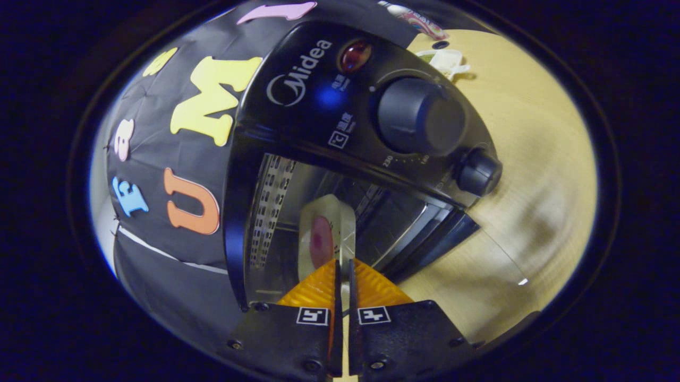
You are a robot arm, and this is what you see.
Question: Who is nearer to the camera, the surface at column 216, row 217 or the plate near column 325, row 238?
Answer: The plate near column 325, row 238 is the nearer one.

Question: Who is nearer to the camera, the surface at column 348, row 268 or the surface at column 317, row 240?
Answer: The surface at column 348, row 268 is the nearer one.

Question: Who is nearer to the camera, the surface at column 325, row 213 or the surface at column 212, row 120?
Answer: The surface at column 325, row 213 is the nearer one.

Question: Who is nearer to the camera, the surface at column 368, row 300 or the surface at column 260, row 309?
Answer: The surface at column 260, row 309 is the nearer one.

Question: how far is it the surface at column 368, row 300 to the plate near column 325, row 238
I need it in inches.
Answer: Around 4.1 in.

